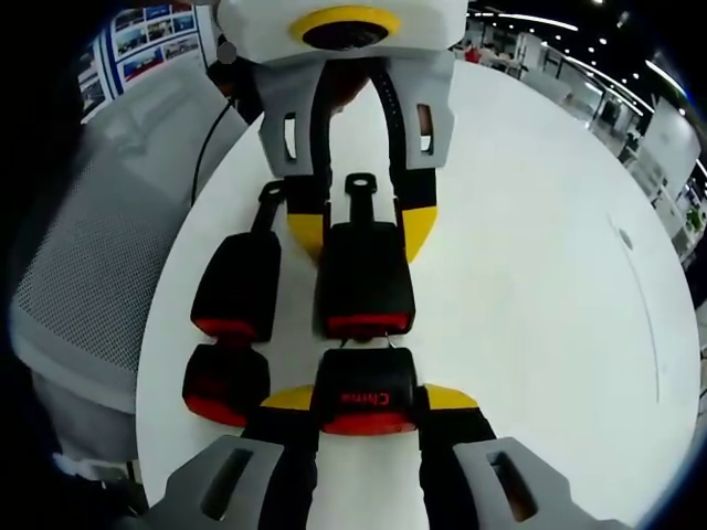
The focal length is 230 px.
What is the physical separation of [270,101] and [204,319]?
0.421 ft

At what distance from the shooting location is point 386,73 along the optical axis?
0.085 m

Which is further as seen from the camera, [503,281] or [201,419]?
[503,281]

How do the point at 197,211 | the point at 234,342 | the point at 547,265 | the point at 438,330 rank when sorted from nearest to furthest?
1. the point at 234,342
2. the point at 438,330
3. the point at 547,265
4. the point at 197,211

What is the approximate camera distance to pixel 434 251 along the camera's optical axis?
18.2 cm

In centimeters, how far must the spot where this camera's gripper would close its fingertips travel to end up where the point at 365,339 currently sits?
2.7

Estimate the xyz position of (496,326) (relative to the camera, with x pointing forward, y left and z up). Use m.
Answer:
(0.150, -0.100, -0.038)

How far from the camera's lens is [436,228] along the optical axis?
193 millimetres

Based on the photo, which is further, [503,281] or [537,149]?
[537,149]

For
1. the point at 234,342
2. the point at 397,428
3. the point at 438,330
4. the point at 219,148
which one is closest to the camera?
the point at 397,428

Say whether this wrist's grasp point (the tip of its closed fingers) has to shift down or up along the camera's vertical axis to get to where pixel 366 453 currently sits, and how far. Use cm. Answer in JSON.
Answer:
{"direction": "down", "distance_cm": 4.7}

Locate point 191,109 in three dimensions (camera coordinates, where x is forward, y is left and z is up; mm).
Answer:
(209, 247, 241)

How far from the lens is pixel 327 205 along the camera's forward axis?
136 millimetres

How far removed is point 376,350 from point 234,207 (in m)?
0.199

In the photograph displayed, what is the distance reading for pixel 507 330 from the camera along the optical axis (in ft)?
0.484

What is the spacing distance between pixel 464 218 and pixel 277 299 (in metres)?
0.177

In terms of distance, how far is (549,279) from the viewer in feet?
0.549

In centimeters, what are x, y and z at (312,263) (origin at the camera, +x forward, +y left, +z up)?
(17.6, 3.7, 0.9)

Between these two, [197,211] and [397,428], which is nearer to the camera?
[397,428]

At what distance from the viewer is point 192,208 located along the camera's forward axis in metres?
0.216

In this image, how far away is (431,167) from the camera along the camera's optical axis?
12.2cm

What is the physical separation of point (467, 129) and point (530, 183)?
140 millimetres

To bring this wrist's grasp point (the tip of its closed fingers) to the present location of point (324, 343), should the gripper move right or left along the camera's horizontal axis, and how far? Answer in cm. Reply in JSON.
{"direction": "left", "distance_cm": 2.7}

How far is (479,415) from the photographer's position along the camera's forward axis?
7.3cm

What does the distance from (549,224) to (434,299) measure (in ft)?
0.611

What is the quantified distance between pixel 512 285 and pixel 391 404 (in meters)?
0.140

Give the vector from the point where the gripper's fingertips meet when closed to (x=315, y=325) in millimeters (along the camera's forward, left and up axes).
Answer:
(27, 34, 28)
